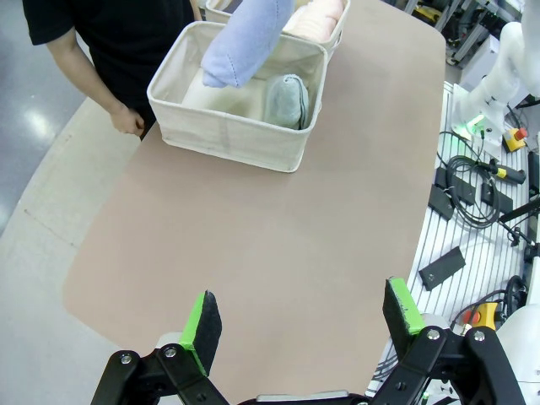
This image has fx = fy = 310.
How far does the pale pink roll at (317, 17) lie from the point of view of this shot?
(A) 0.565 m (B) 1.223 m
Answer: (A) 0.565 m
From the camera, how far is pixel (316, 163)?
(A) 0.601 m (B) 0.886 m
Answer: (A) 0.601 m
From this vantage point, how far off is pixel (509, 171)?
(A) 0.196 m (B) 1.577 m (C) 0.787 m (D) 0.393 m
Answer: (C) 0.787 m
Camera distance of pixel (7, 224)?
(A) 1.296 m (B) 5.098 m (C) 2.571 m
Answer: (A) 1.296 m
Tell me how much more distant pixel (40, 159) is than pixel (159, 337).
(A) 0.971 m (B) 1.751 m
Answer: (A) 0.971 m
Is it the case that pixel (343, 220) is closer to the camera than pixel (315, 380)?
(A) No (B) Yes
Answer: (A) No
